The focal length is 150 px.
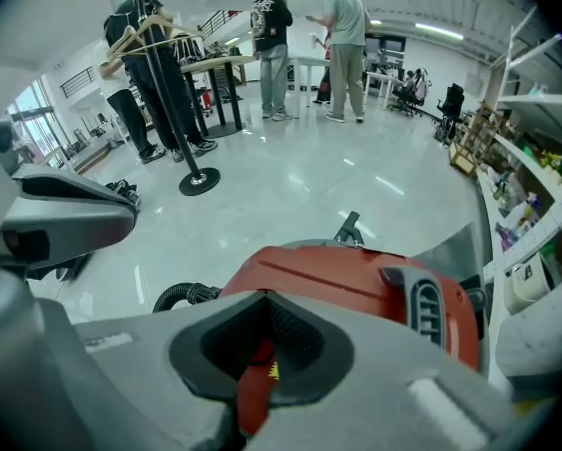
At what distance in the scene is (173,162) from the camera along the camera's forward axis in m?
1.116

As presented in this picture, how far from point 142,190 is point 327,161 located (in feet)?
4.760

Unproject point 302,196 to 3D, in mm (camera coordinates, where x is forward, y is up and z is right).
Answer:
(791, 153, 118)

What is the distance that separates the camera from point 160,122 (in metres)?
0.833

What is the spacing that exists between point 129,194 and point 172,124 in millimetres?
560

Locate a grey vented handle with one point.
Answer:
[427,307]

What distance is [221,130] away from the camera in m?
1.508

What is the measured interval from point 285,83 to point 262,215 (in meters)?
1.738

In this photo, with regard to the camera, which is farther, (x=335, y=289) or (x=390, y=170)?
(x=390, y=170)

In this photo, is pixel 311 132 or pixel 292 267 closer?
pixel 292 267

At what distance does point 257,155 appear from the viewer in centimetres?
108.2

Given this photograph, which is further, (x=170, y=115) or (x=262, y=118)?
(x=262, y=118)

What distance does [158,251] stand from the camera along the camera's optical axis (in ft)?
1.954

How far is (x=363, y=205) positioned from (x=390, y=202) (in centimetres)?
19.1

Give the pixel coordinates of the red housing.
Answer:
[347, 275]

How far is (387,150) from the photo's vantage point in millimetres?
1174

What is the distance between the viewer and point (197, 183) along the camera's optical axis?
0.866 m

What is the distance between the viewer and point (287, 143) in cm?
120.2

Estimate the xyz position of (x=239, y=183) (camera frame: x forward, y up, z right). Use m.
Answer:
(0.872, 0.256, -0.254)
